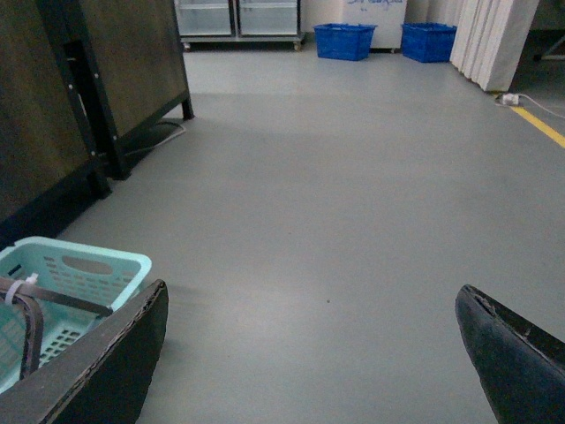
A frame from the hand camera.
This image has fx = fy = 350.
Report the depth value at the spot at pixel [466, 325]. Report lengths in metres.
Roughly 0.094 metres
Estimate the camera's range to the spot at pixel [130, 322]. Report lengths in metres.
Roughly 0.079 metres
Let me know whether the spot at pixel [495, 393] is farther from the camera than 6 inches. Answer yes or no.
No
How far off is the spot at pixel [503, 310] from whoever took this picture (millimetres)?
Roughly 86 millimetres
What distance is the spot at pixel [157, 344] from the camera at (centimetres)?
Roughly 9.2 centimetres
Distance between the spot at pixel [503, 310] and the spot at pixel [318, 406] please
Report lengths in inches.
Roughly 23.4 inches
